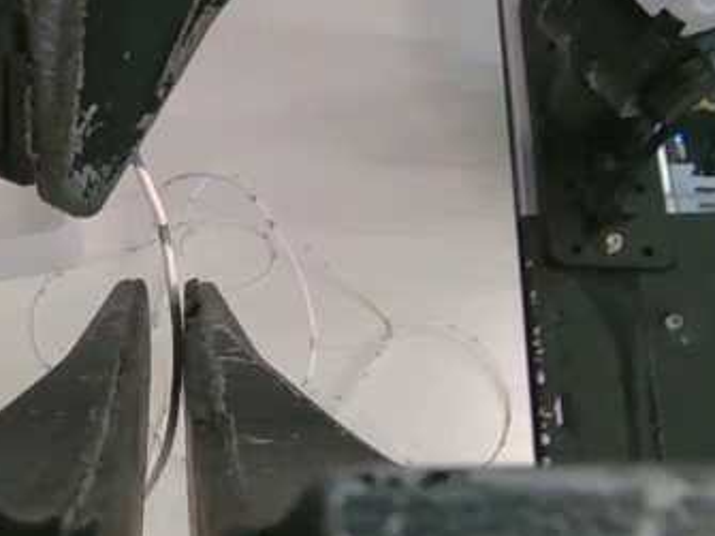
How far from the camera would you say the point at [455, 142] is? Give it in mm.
Close to 593 millimetres.

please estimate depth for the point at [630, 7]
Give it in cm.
The camera is 46.3 centimetres from the point at [630, 7].

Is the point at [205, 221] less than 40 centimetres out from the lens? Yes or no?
no

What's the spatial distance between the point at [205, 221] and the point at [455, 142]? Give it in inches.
They're about 6.5 inches apart.

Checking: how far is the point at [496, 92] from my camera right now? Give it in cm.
That's 60.9 centimetres.

